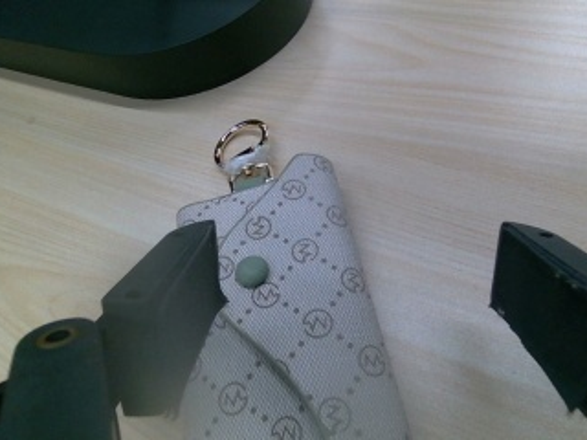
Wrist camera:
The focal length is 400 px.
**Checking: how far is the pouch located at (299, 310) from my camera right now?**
11.7 cm

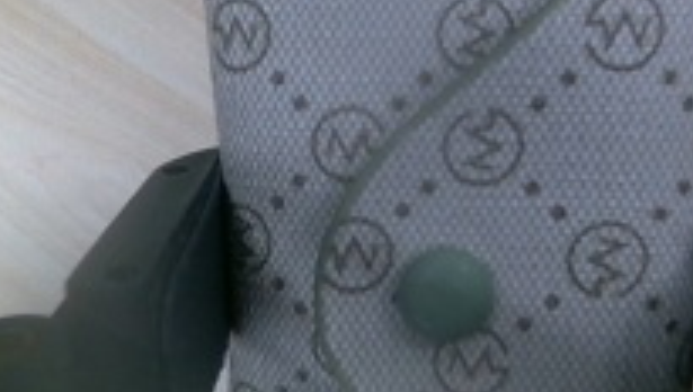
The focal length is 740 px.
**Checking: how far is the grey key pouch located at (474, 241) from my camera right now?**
7.1 cm

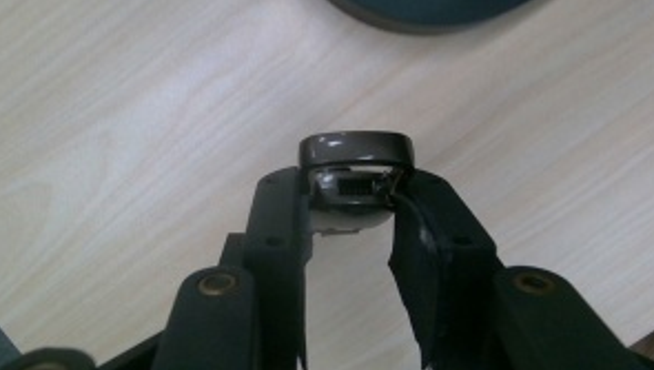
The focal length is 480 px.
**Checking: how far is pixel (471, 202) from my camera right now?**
25.1 cm

